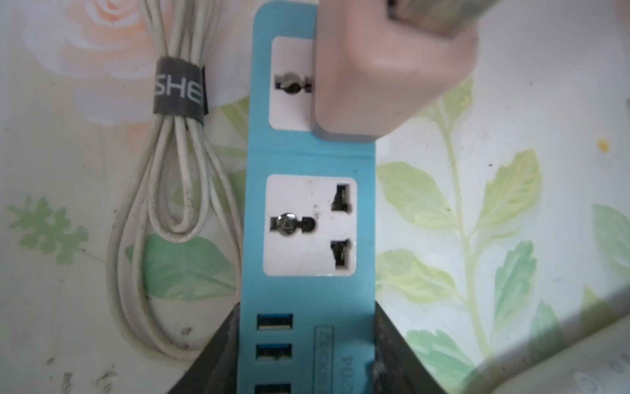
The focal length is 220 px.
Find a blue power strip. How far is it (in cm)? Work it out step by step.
Pixel: (307, 317)
Endpoints: (245, 197), (374, 201)
Span in pixels = sqrt((374 - 245)^2 + (201 - 197)^2) = 129 px
True span: about 4.7 cm
Distance = focal length * true span / span in pixels = 220 * 4.7 / 129 = 8.0 cm
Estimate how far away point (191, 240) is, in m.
0.10
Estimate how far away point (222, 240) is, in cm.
10.7
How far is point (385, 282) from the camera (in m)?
0.11
